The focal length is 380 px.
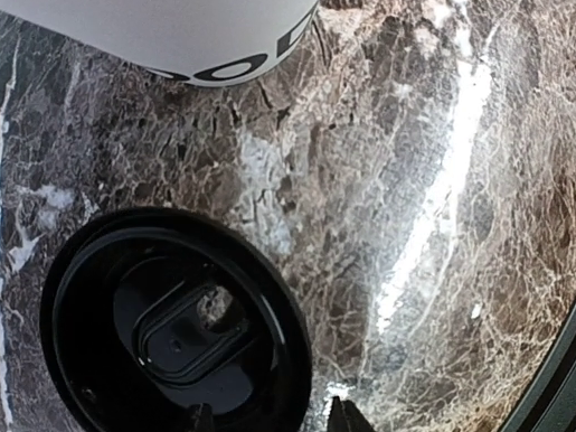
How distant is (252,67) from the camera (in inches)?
3.83

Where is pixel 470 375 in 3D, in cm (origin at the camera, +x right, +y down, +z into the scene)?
(6.8, 5.8, 12.2)

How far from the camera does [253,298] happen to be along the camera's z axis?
0.10 m

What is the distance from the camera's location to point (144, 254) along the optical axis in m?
0.11

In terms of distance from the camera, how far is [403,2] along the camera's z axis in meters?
0.11

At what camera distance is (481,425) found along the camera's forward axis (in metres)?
0.12

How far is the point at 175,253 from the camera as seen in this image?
11.3cm

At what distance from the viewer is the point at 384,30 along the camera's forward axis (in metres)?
0.11

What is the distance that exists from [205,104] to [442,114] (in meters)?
0.08

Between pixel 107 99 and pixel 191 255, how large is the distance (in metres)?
0.06

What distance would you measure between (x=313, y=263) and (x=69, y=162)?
9.2cm

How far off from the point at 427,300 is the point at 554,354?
65mm

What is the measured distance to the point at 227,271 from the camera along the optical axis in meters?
0.10

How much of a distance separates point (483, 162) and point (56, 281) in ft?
0.47

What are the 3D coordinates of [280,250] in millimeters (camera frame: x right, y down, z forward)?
(-2, 11, 120)

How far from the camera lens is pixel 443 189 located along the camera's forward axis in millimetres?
117

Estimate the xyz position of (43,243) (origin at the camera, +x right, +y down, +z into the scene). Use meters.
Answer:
(-0.091, 0.010, 0.123)

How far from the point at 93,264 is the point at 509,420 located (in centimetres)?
16.6
